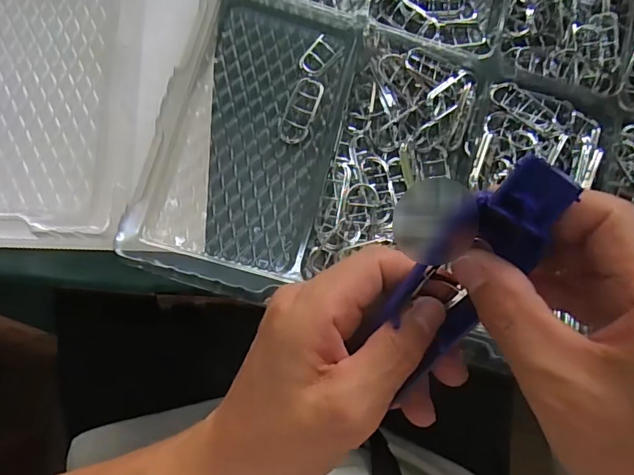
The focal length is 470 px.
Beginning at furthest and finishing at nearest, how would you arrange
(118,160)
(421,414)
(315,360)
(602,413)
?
(118,160)
(421,414)
(315,360)
(602,413)

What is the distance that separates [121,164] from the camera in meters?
0.324

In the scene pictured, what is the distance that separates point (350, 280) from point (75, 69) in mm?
271

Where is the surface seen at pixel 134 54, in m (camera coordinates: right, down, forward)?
(-0.136, -0.136, 0.346)

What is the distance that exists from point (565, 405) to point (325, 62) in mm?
284

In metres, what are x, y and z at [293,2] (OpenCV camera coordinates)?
(-0.018, -0.184, 0.367)

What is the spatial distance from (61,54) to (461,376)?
0.344 m

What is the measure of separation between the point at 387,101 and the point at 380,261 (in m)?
0.183

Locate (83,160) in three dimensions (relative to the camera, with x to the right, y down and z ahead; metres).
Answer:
(-0.164, -0.054, 0.327)

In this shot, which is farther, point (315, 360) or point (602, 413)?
point (315, 360)

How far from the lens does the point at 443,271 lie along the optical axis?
203mm

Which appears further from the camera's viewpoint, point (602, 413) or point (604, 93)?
point (604, 93)

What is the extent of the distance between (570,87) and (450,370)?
271 millimetres

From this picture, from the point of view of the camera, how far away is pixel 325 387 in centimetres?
19.7

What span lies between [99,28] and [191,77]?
82 millimetres

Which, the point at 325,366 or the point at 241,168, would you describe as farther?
the point at 241,168

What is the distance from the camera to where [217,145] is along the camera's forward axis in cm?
34.2

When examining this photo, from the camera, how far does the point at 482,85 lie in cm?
36.3

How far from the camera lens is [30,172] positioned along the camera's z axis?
1.062ft

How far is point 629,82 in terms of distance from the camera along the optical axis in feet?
1.269

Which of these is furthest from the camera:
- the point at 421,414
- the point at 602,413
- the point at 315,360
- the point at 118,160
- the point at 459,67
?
the point at 459,67

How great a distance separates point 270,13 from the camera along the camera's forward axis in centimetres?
36.2

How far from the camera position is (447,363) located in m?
0.225
